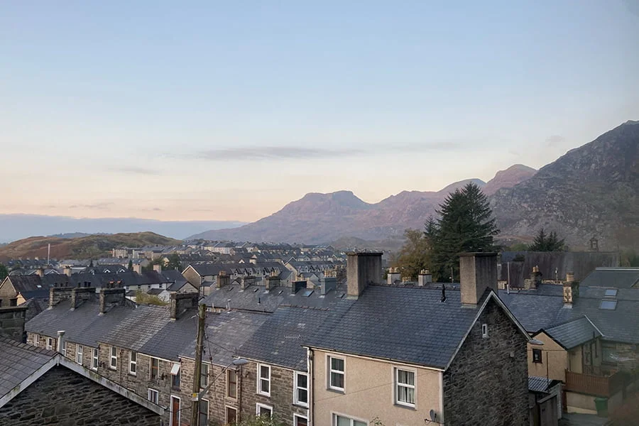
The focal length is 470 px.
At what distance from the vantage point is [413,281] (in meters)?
62.2

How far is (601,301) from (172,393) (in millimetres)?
25545

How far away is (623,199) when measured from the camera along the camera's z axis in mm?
3953

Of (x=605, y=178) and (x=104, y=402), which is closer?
(x=605, y=178)

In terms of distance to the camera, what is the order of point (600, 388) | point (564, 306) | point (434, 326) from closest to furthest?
point (434, 326) → point (600, 388) → point (564, 306)

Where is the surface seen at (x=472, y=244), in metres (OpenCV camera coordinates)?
(21.22, 4.38, 64.94)

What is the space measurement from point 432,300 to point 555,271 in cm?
5747

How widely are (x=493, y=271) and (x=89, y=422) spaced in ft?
43.9

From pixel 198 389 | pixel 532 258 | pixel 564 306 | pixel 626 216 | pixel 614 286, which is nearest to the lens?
pixel 626 216

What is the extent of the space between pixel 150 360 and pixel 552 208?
21.5m

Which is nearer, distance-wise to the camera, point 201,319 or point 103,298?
point 201,319

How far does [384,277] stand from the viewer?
74.4 meters

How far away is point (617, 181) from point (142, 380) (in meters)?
25.7

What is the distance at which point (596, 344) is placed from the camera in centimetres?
2617

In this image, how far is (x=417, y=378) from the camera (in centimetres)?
1495

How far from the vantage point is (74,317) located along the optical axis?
3256 cm

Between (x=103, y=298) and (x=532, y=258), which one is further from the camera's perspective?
(x=532, y=258)

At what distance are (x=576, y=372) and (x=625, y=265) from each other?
23.0 metres

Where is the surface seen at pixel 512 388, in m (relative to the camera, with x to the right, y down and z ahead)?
(7.33, 6.66, 17.81)

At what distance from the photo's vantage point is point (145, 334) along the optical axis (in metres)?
26.7

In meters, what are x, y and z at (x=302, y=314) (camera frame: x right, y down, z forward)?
(-0.80, 4.89, 22.45)

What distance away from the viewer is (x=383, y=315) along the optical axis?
58.5ft

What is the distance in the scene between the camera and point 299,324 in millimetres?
21781
